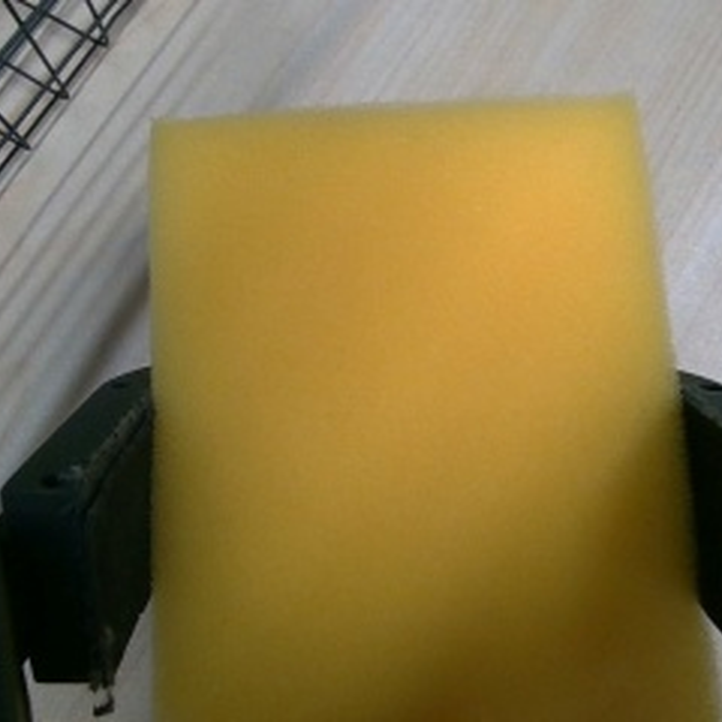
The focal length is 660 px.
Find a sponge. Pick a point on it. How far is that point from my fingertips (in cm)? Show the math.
Where the fingertips would meet: at (404, 404), depth ~ 11.4 cm
Sponge: at (410, 407), depth ~ 8.0 cm
Ahead = object depth - fingertip depth = 8.0 - 11.4 = -3.4 cm
Right of the fingertips ~ -0.2 cm
Down from the fingertips ~ -0.2 cm
Total distance = sqrt(ahead**2 + right**2 + down**2) = sqrt((-3.4)**2 + (-0.2)**2 + (-0.2)**2) = 3.4 cm
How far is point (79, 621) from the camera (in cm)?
6.6
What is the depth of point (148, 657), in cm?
9.6
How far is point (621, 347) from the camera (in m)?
0.081
